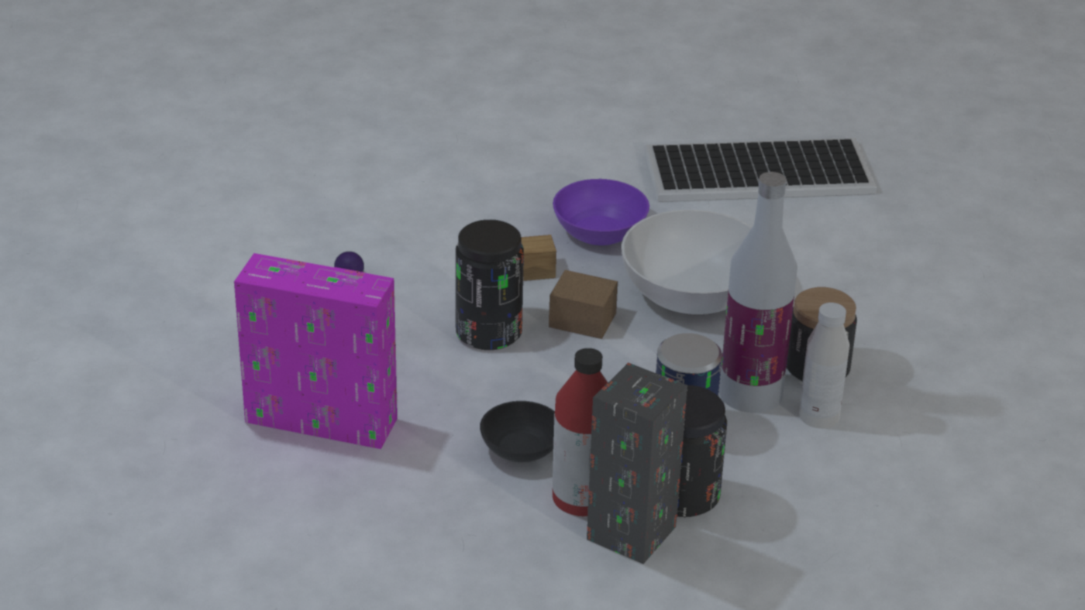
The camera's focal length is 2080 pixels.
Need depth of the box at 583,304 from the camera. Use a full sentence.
Relative to the camera, the box at 583,304 sits at a depth of 254 centimetres.

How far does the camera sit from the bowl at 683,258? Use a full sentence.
The bowl at 683,258 appears at a camera distance of 268 centimetres.

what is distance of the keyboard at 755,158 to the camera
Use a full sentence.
The estimated depth of the keyboard at 755,158 from the camera is 288 centimetres.

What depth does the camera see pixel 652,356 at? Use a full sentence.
The picture puts pixel 652,356 at a depth of 253 centimetres.

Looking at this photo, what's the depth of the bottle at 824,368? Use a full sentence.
The estimated depth of the bottle at 824,368 from the camera is 237 centimetres.

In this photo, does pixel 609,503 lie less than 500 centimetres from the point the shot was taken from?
Yes

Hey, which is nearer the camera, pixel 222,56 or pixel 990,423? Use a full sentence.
The nearer to the camera, of pixel 222,56 and pixel 990,423, is pixel 990,423.

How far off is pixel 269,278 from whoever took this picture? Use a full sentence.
The camera is separated from pixel 269,278 by 230 centimetres.

